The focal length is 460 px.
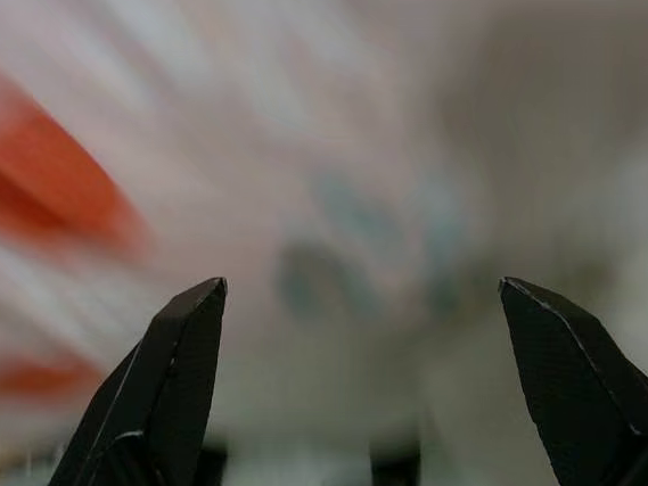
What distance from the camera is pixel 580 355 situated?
7.8cm

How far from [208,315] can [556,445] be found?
0.073 m

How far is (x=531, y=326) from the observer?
0.325 ft

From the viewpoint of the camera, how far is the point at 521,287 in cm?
10.6

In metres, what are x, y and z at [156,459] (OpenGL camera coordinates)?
(-0.026, -0.033, -0.072)

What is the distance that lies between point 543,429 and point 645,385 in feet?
0.090

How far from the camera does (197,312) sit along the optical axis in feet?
0.293

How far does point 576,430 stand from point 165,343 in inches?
2.89

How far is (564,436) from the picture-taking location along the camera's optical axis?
8.6cm

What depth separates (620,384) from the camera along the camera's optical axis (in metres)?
0.073

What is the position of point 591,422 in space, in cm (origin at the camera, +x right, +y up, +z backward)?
(4.4, -3.0, -7.6)

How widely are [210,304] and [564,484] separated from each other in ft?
0.252

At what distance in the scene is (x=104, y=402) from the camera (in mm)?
71

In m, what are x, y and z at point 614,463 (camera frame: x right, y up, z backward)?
(0.045, -0.034, -0.072)

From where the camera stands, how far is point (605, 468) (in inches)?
2.92

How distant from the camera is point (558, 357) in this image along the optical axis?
0.281ft
